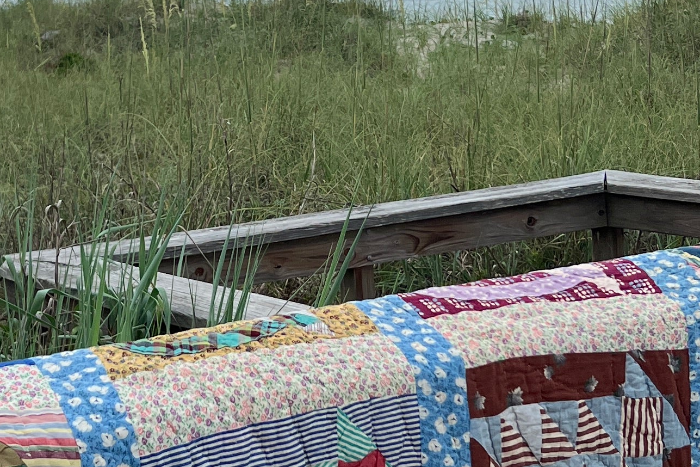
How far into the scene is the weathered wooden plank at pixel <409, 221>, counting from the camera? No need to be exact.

The weathered wooden plank at pixel <409, 221> sits about 4.8 metres away.

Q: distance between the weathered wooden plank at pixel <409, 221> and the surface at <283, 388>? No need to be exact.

I get 2.8 metres.

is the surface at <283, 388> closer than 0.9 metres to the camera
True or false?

false

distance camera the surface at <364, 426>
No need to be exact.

I'd say 2.1 metres.

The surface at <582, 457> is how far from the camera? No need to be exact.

2.3 metres, roughly.

